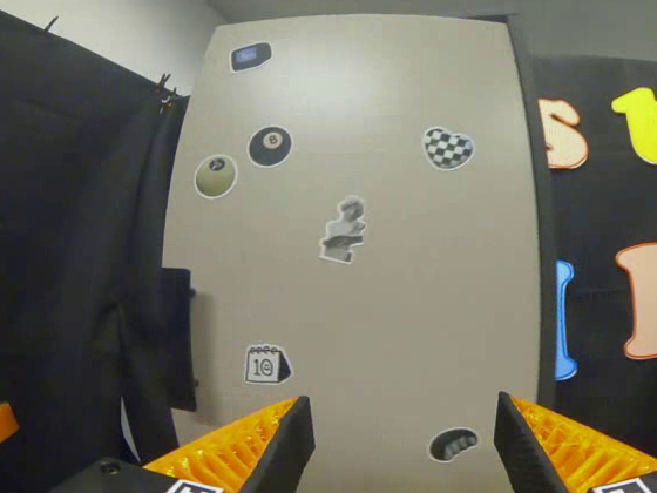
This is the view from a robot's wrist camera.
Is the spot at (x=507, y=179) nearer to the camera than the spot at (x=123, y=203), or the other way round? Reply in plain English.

It's the spot at (x=507, y=179).

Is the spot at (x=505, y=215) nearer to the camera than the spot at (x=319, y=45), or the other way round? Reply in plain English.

It's the spot at (x=505, y=215).

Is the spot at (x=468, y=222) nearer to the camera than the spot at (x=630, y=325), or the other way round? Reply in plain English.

It's the spot at (x=468, y=222).

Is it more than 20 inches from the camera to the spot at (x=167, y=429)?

Yes

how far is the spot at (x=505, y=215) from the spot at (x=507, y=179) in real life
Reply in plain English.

Roughly 1.6 inches.

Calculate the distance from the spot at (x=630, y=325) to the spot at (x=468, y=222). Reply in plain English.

I'd say 26.0 inches.

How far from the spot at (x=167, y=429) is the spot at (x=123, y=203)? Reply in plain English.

~30.7 inches

